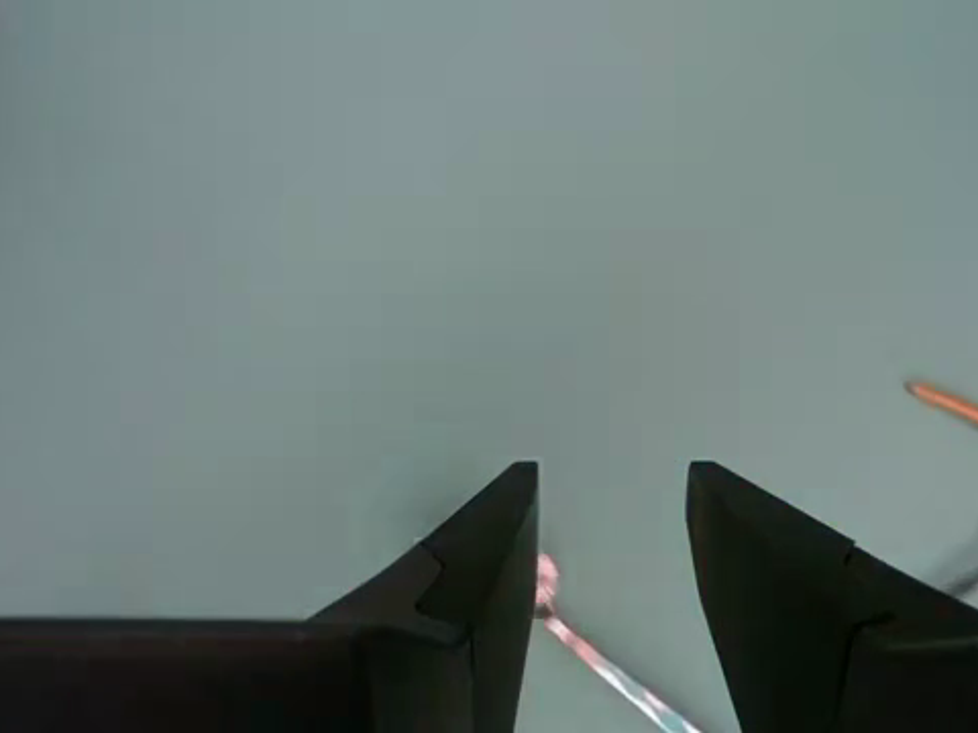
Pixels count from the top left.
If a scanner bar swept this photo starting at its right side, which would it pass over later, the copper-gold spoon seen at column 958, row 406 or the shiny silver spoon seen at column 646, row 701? The shiny silver spoon
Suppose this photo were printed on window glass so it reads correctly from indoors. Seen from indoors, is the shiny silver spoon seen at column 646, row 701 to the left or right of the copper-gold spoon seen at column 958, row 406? Left
